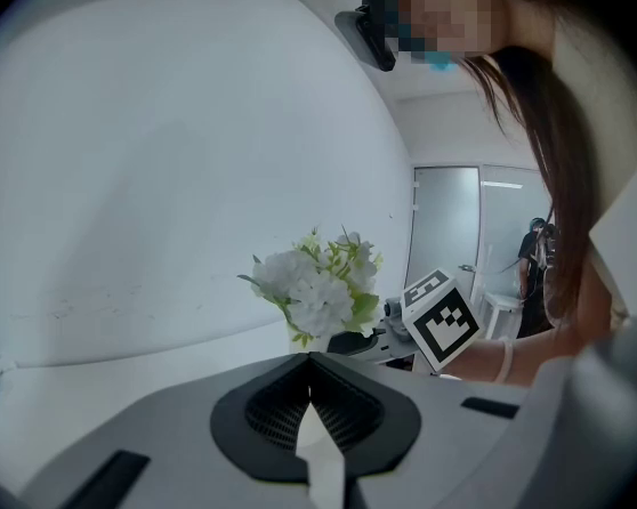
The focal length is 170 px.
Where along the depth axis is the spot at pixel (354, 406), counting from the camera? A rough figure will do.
roughly 6cm
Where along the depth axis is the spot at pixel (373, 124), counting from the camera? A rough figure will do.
roughly 109cm
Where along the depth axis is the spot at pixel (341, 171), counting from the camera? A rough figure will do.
roughly 82cm
